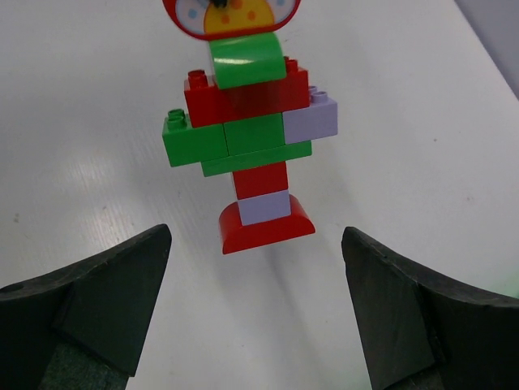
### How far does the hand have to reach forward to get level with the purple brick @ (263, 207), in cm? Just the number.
3.3

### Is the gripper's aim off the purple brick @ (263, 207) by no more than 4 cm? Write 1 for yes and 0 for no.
1

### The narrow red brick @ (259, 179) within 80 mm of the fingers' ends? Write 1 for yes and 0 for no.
1

